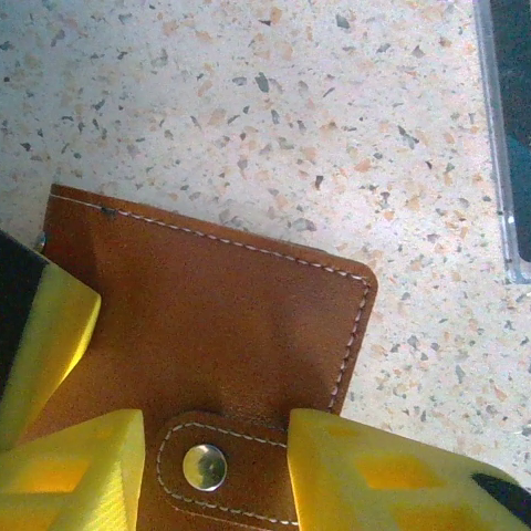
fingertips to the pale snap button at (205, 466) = 11 millimeters.
